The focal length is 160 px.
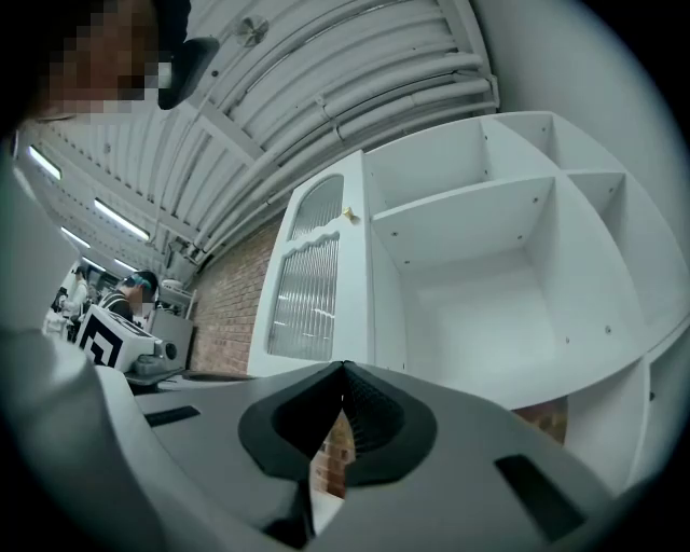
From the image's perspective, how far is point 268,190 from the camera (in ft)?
4.012

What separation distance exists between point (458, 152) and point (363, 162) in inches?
13.04

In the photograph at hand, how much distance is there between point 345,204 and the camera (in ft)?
1.183

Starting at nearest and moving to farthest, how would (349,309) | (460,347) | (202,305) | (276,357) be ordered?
(349,309) < (276,357) < (460,347) < (202,305)

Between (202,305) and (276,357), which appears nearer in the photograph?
(276,357)

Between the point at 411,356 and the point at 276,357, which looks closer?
the point at 276,357

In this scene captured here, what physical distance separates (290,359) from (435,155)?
0.702 m

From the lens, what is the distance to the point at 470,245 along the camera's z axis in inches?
13.90

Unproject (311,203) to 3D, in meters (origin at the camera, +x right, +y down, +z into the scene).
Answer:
(-0.111, -0.241, 0.486)

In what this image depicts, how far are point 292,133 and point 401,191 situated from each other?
2.856ft

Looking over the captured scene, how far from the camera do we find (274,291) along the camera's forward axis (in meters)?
0.374

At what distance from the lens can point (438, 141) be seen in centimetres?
38.5

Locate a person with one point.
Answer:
(135, 286)

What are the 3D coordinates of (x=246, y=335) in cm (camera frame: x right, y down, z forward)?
(-64.2, 36.8, 92.8)

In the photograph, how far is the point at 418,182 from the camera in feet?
1.733

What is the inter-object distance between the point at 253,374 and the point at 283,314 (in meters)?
0.153

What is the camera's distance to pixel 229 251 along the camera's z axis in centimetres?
192.2

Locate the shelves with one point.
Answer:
[486,270]

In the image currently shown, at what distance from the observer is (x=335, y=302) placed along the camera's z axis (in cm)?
26.3
